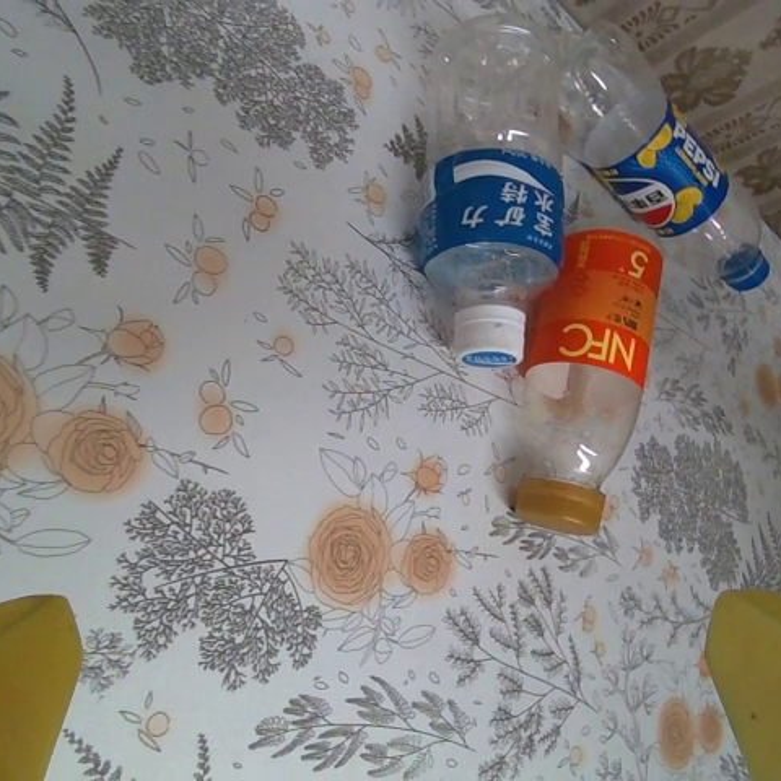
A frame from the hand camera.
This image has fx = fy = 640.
The fingertips would draw level with the white cap seen at <488, 332> after a forward move of 186 mm.
The gripper, to aim squarely at the dark blue label seen at <650, 155>, must move in the image up.
The lateral shift required before the jaws line up with the gold cap seen at <560, 506> is 80 mm right.
The white cap seen at <488, 332> is positioned to the gripper's right.
